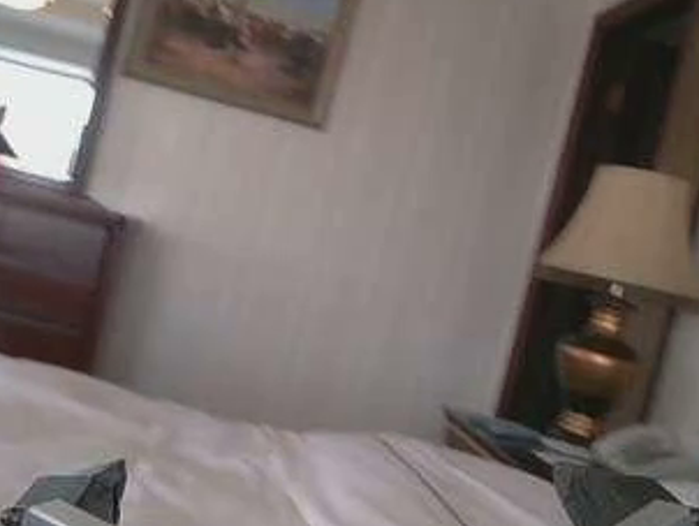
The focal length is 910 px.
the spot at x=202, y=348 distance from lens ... 3.49 m
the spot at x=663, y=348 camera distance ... 2.52 m
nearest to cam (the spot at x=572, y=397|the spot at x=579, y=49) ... The spot at x=572, y=397
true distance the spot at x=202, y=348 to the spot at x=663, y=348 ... 1.73 m
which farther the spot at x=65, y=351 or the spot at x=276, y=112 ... The spot at x=276, y=112
